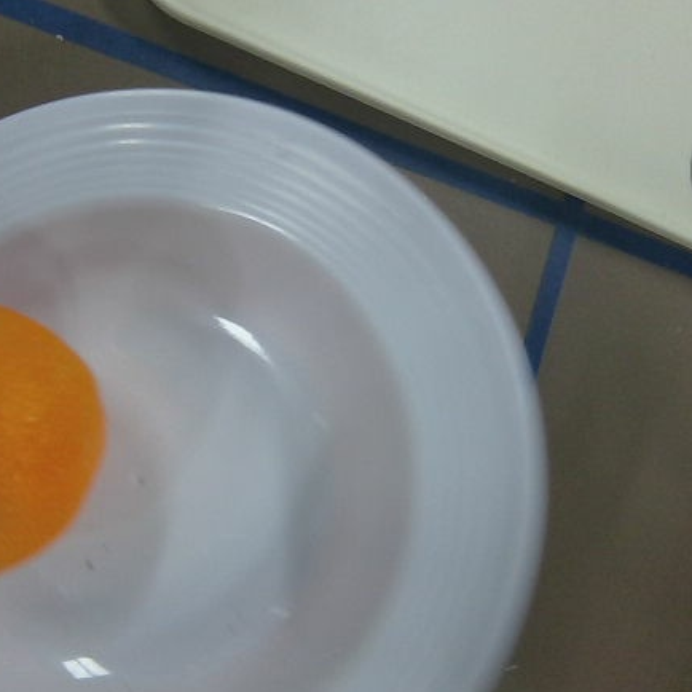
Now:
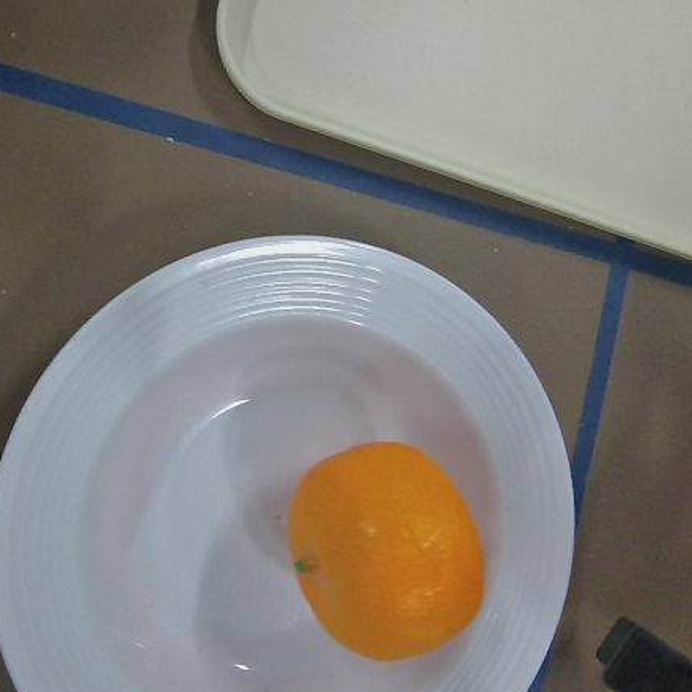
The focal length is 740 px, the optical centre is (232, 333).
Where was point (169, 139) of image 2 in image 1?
[58, 36]
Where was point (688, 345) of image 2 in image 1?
[638, 323]
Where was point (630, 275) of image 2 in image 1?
[577, 239]
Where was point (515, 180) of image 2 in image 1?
[451, 119]
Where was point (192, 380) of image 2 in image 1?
[56, 304]
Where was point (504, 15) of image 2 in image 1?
out of view
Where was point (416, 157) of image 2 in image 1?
[337, 79]
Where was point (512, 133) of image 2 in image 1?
[452, 67]
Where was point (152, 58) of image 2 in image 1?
out of view
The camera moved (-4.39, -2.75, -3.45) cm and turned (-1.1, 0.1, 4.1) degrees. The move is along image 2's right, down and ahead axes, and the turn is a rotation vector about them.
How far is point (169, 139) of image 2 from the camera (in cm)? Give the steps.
Same point in image 1: (58, 36)
Lens distortion: small
Corrected for the turn = (58, 36) rotated by (1.1, -0.1, -4.1) degrees = (34, 33)
Disparity in x = 34 - 169 = -135 px
Pixels from centre = 34 - 232 = -198 px
Depth = (focal length × move right - pixels from centre × move ahead) / disparity = (740 × (-4.39) - (-198) × (-3.45)) / (-135) = (-3248.6 - 683.1) / (-135) = -3931.7 / (-135) = 29.1 cm
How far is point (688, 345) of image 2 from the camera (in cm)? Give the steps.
Same point in image 1: (638, 323)
Lens distortion: small
Corrected for the turn = (638, 323) rotated by (1.1, -0.1, -4.1) degrees = (634, 280)
Disparity in y = 280 - 345 = -65 px
Pixels from centre = 280 - 333 = -53 px
Depth = (focal length × move down - pixels from centre × move ahead) / disparity = (740 × (-2.75) - (-53) × (-3.45)) / (-65) = (-2035 - 182.85) / (-65) = -2217.85 / (-65) = 34.1 cm
